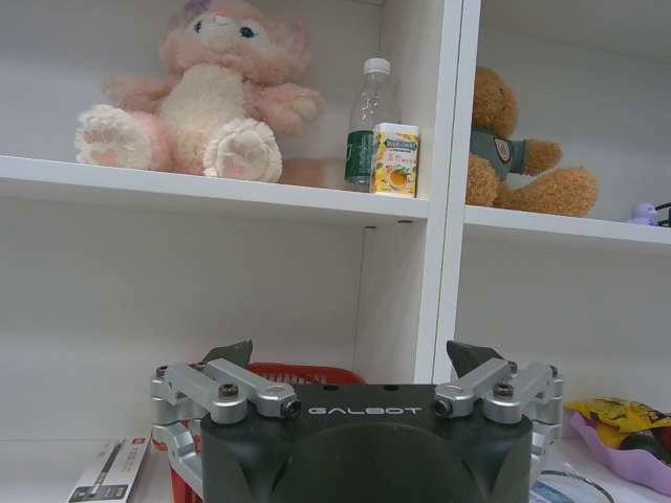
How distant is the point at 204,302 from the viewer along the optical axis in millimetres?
587

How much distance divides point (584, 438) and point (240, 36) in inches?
29.60

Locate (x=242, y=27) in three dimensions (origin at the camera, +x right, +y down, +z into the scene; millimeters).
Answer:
(-106, -269, 483)

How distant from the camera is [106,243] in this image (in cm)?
56.0

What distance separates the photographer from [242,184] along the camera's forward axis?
0.36m

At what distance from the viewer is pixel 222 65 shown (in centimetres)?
47.3

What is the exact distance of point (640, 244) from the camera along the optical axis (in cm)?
48.9

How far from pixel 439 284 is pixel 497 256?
0.32 m

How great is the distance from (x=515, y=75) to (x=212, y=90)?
49.3 cm

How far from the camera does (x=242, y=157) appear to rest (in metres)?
0.38

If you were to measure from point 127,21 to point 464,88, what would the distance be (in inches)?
18.46

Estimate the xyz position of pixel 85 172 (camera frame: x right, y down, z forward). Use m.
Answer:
(-0.204, -0.068, 0.336)

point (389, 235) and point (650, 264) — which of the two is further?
point (650, 264)

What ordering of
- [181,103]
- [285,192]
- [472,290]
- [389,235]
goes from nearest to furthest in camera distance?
[285,192] < [181,103] < [389,235] < [472,290]

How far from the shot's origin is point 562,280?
2.260 ft

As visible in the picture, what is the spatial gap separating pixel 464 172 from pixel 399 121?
132 millimetres

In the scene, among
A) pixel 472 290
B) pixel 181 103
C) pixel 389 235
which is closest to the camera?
pixel 181 103

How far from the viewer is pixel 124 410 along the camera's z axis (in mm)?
571

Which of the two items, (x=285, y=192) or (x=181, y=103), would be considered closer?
(x=285, y=192)

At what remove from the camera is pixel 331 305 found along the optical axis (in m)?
0.62

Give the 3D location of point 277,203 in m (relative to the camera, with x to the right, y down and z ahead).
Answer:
(-0.049, -0.045, 0.367)

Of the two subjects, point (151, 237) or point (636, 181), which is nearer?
point (151, 237)

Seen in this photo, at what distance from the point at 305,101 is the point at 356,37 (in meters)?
0.22
